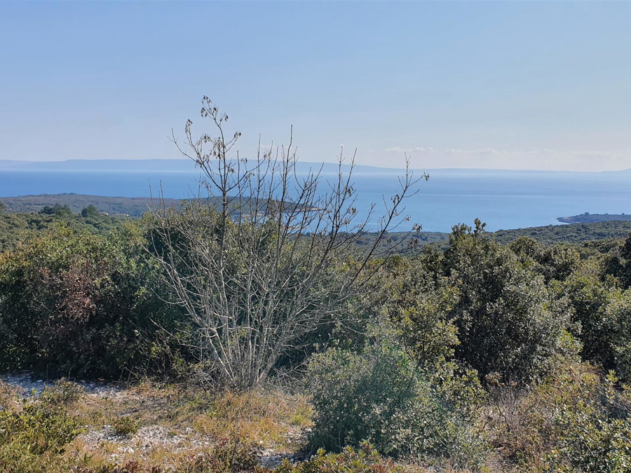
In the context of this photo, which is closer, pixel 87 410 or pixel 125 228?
pixel 87 410

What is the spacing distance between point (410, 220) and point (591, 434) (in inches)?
141

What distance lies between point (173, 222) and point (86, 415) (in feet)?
12.0

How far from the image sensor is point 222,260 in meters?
7.13

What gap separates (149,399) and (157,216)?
10.6 ft

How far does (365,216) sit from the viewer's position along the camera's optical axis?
6763 mm

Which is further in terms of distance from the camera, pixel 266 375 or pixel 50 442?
pixel 266 375

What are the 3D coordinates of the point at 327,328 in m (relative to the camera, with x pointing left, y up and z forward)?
(-0.28, -1.93, 8.52)

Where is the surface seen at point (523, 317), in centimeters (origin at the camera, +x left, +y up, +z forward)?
(-403, -158, 757)

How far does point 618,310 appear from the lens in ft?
21.8

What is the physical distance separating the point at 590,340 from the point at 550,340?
4.18m

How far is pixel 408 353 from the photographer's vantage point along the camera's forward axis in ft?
19.1

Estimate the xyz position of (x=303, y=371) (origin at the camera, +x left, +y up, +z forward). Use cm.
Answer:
(21, -252, 771)

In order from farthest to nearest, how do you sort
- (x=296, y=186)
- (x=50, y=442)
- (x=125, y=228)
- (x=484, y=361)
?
(x=125, y=228) > (x=484, y=361) > (x=296, y=186) > (x=50, y=442)

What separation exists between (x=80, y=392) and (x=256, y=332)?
126 inches

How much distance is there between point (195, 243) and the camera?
7.09 m

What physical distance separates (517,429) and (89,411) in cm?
646

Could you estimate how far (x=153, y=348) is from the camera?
8.28 meters

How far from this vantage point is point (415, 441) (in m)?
4.45

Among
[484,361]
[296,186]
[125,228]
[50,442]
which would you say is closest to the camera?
[50,442]

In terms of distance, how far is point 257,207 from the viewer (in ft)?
22.4

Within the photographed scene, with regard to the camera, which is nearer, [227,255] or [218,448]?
[218,448]

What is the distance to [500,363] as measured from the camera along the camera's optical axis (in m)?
7.59
